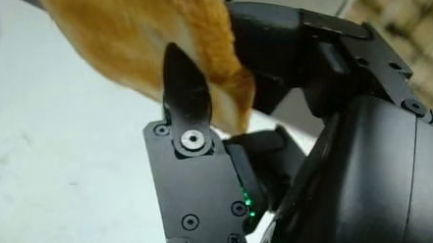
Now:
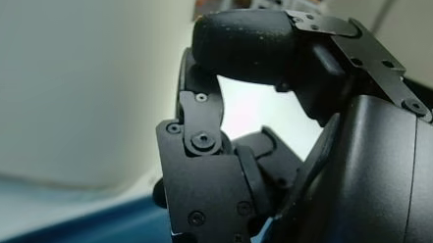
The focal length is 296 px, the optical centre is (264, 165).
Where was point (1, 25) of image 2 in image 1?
out of view
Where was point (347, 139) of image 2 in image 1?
on the gripper
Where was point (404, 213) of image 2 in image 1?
on the gripper
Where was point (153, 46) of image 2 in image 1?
out of view
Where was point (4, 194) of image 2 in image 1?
out of view
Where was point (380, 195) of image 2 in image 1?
on the gripper
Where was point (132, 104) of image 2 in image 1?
out of view
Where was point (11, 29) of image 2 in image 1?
out of view
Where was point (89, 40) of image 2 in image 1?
out of view
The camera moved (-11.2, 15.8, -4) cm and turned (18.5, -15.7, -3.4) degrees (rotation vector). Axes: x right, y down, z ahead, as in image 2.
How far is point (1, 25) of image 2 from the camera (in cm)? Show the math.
Match in image 1: out of view, so can't triangulate
Depth by eye ≈ 12.6 cm
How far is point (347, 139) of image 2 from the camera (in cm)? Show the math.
Match in image 1: it moves with the camera, so can't triangulate
Depth by eye ≈ 7.1 cm
